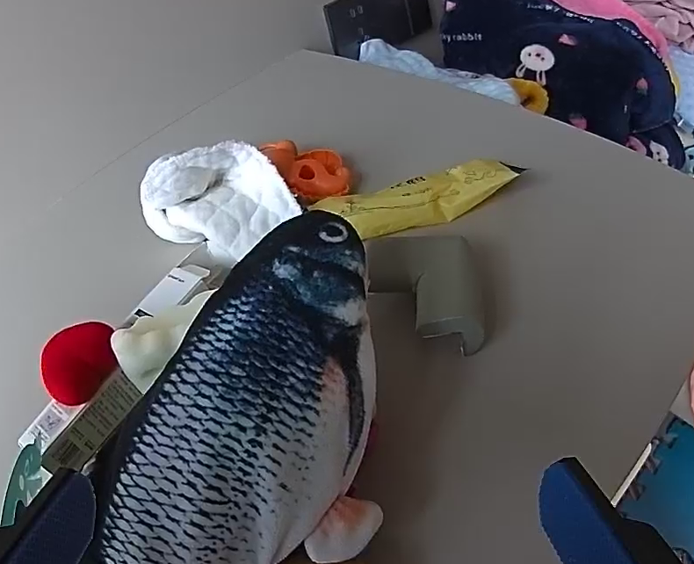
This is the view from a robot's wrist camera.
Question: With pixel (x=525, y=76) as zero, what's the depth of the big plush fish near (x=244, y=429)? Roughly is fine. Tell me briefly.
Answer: Just about -15in.

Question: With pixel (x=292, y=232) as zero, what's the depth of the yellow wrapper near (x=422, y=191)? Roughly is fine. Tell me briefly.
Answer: Just about 4in.

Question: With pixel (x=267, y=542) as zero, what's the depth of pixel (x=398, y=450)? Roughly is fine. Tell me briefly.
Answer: Just about 3in.

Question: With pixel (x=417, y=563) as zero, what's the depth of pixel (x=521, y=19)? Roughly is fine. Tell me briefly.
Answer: Just about 14in.

